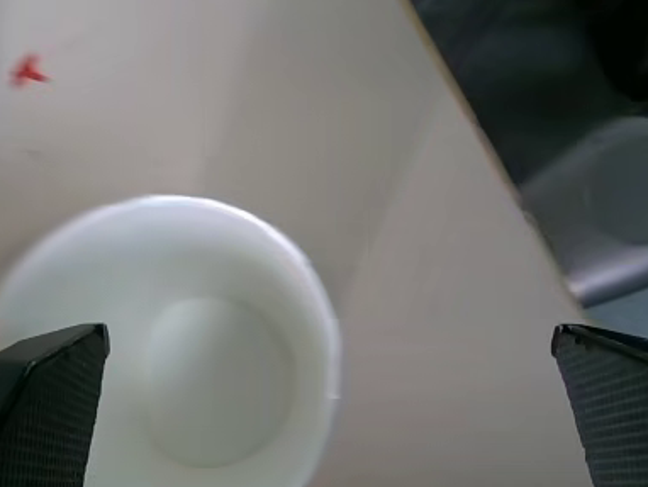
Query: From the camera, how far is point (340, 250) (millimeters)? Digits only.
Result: 229
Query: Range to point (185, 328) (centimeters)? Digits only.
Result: 22.0
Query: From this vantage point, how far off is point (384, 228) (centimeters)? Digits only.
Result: 23.1
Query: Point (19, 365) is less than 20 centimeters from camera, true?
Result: yep
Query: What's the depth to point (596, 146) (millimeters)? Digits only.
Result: 389
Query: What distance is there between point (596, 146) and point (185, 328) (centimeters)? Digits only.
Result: 27.2
